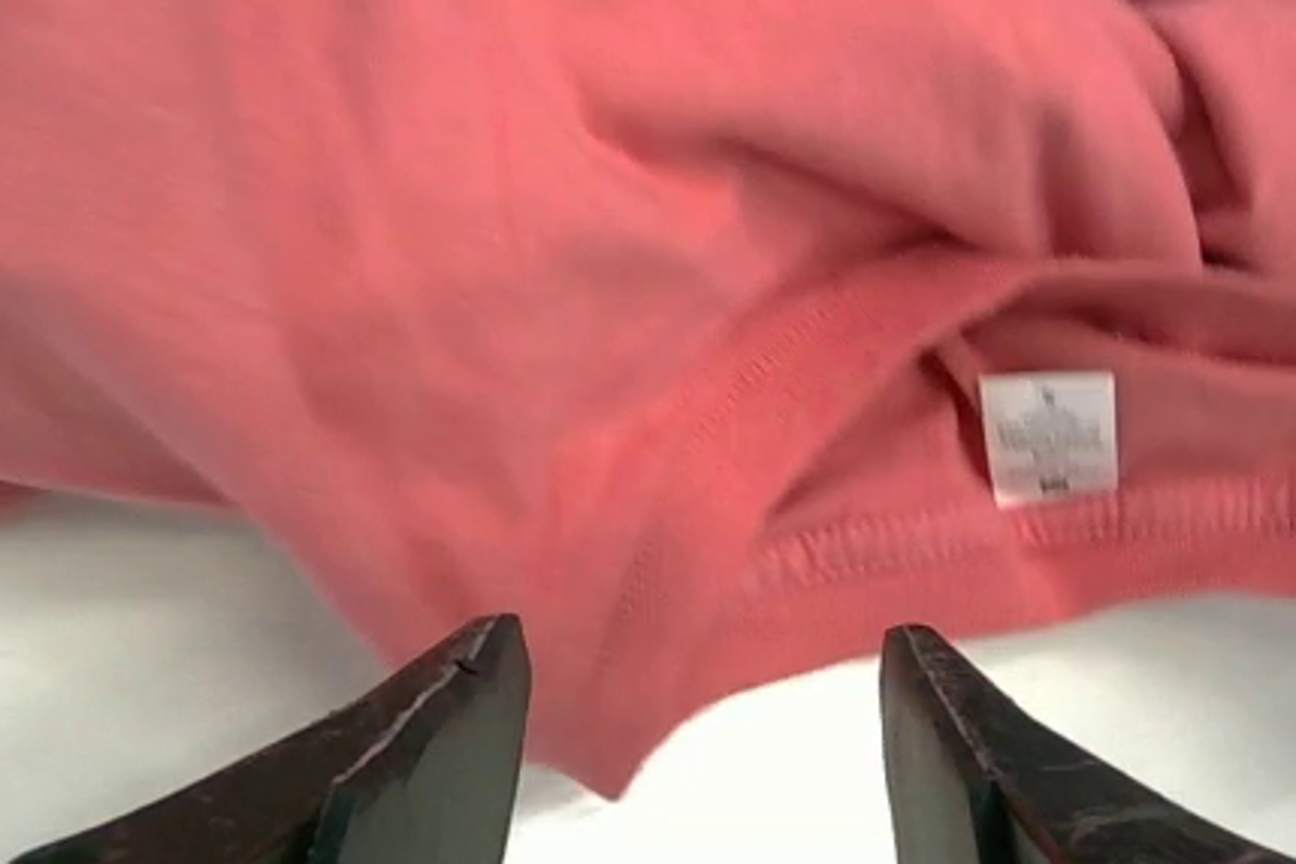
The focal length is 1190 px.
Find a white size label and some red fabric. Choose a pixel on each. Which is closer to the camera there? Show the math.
White size label: pixel (1049, 424), depth: about 23.1 cm
Red fabric: pixel (533, 191), depth: about 16.9 cm
Compare the depths: 16.9 < 23.1
Answer: red fabric
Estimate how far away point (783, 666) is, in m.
0.231
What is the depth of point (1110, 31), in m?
0.201
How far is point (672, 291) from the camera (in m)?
0.191
